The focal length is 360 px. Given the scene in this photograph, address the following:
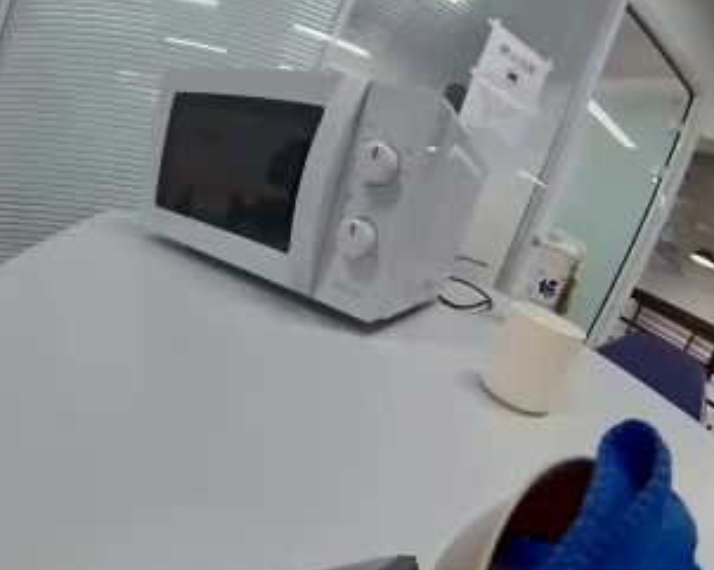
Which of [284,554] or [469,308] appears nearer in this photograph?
[284,554]

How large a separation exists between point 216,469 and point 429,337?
0.320 meters

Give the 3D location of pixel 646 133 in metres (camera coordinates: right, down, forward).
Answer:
(1.598, -0.989, 1.690)

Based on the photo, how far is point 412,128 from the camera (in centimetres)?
34.0

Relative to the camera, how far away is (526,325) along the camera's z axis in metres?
0.303

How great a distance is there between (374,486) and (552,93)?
1.822m

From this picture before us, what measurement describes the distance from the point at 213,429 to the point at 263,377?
0.071m

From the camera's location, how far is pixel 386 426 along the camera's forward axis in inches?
9.27

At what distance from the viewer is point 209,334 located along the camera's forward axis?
12.05 inches

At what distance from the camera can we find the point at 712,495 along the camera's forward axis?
21.3 cm

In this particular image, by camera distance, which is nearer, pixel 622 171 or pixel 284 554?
pixel 284 554

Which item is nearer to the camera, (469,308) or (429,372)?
(429,372)

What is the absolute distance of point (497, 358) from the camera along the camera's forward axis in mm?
323

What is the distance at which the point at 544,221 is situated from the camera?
163.7 cm

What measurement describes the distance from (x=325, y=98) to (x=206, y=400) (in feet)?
1.035

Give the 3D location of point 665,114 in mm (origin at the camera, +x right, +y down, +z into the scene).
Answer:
(1751, -1157, 1677)

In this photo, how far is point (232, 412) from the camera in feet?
0.699

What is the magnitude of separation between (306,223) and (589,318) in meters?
2.220

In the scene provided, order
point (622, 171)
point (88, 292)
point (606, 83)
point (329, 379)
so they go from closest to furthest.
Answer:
point (329, 379) → point (88, 292) → point (606, 83) → point (622, 171)

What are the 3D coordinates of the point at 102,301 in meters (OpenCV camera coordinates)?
(-0.241, 0.004, 0.317)

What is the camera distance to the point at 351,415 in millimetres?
239

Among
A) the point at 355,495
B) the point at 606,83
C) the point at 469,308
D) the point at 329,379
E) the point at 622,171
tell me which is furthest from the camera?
the point at 622,171

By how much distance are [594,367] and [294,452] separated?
55.1 cm
